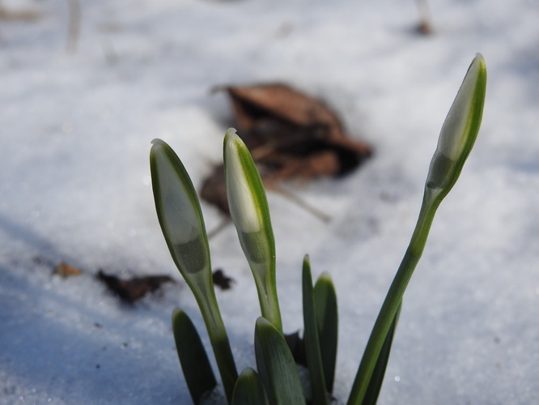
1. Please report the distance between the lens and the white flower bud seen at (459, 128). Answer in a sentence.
The distance between the camera and the white flower bud seen at (459, 128) comes out to 16.4 cm.
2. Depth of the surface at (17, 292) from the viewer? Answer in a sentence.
From the viewpoint of this photo, the surface at (17, 292) is 24.1 cm away.
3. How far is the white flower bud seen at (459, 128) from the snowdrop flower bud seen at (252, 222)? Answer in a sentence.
The segment joining the white flower bud seen at (459, 128) and the snowdrop flower bud seen at (252, 222) has a length of 3.9 cm.
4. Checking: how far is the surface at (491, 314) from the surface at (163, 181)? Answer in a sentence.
The distance separating the surface at (491, 314) and the surface at (163, 181) is roughly 10.9 cm.
